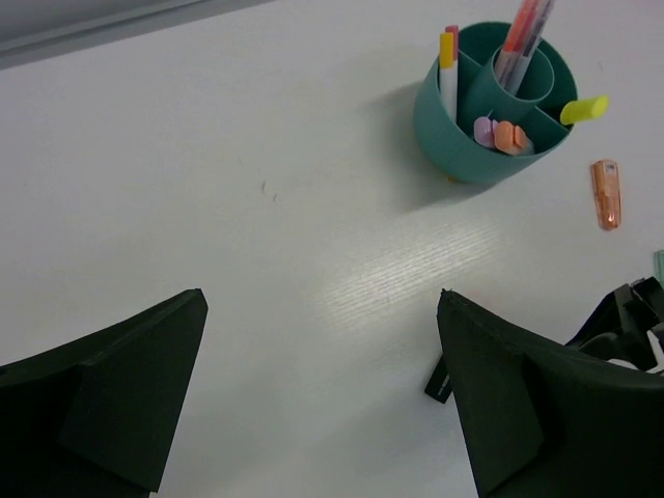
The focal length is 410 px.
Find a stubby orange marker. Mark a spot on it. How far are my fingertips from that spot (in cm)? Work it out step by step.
Where the fingertips would meet: pixel (317, 300), depth ≈ 14.9 cm
Stubby orange marker: pixel (605, 170), depth ≈ 48.4 cm
Ahead = object depth - fingertip depth = 48.4 - 14.9 = 33.5 cm
Right of the fingertips ≈ 33.1 cm
Down from the fingertips ≈ -11.3 cm
Distance = √(ahead² + right² + down²) = √(33.5² + 33.1² + (-11.3)²) = 48.4 cm
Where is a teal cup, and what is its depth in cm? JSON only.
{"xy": [446, 140], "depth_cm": 40.1}
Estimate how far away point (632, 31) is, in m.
0.556
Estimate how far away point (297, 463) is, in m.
0.378
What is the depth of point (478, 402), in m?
0.108
